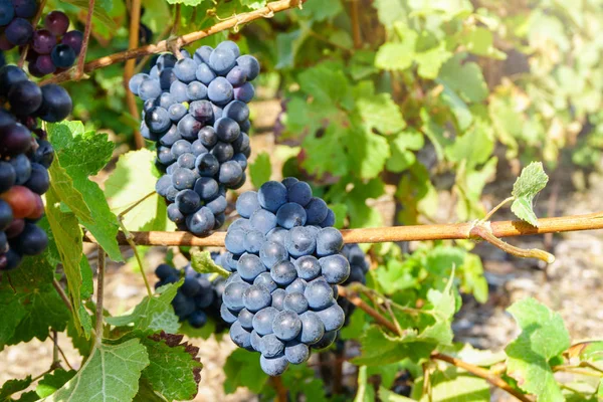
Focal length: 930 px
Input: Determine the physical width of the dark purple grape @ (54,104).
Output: 14 mm
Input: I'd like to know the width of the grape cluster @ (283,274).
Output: 59 mm
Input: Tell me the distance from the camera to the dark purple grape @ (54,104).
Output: 412 mm
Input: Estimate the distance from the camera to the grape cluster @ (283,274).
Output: 478 mm
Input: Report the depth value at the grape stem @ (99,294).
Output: 516 mm
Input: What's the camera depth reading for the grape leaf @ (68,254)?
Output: 455 mm
